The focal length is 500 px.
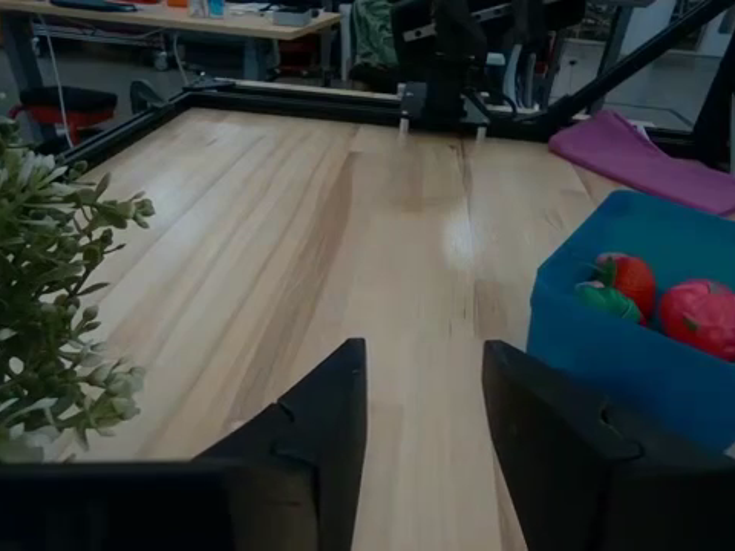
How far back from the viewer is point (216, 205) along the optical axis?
46.7 centimetres

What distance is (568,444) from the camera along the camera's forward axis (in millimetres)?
67

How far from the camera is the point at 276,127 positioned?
67.8 cm

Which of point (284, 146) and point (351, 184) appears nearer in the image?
point (351, 184)

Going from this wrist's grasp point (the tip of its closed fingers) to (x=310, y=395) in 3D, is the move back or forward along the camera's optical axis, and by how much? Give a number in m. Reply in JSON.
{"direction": "back", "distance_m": 0.032}

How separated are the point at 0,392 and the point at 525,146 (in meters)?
0.686

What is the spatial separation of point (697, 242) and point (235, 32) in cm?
220.0

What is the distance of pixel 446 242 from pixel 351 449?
1.191ft

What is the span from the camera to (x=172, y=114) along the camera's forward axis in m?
0.692

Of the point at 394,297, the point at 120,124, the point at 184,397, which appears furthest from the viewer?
the point at 120,124

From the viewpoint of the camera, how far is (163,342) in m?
0.303

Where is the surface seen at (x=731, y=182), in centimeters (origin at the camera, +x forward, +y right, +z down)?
(56.9, 42.9, -10.9)

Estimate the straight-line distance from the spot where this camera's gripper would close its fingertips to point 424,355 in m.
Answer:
0.203

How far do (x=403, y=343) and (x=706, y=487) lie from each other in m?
0.274

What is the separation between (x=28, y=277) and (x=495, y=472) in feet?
0.705

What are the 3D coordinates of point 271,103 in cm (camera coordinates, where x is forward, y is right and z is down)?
(73.5, -14.0, -25.4)

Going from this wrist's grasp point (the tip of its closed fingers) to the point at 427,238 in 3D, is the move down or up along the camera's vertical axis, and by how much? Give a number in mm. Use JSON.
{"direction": "up", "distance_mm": 53}

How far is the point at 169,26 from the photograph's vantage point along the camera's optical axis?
2.196 meters

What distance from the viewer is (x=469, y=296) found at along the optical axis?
0.365 meters

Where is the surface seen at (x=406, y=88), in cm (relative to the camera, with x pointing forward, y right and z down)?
(74.6, 5.9, -28.2)

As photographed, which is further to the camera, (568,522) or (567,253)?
(567,253)

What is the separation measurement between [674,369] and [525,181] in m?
0.379

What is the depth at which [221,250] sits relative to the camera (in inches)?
15.66

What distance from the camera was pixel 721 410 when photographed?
22.2cm

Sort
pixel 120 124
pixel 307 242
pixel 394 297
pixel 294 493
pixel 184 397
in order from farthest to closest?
pixel 120 124, pixel 307 242, pixel 394 297, pixel 184 397, pixel 294 493

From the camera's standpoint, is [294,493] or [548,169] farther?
[548,169]

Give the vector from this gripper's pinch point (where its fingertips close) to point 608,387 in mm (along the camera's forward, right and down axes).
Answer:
(150, 115, 40)
